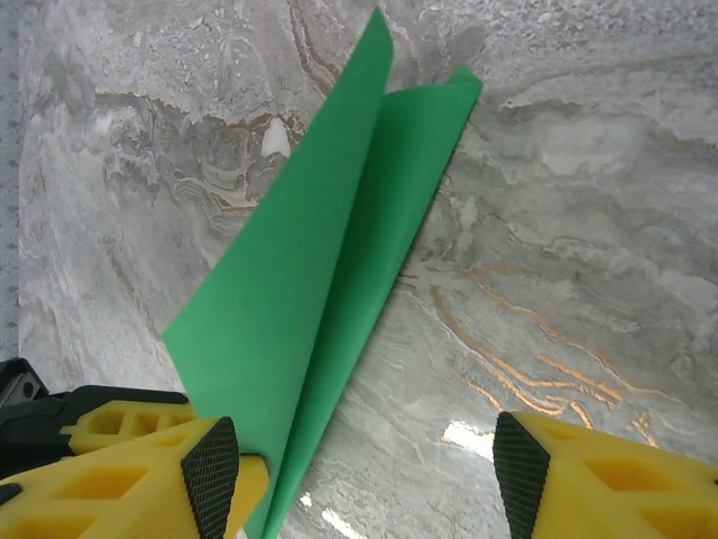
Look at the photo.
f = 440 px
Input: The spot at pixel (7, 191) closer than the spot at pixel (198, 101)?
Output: Nope.
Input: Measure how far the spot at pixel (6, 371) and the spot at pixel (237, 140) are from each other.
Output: The estimated distance from the spot at pixel (237, 140) to the spot at pixel (6, 371) is 13.9 centimeters.
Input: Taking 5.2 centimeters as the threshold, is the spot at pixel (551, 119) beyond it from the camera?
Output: Yep.
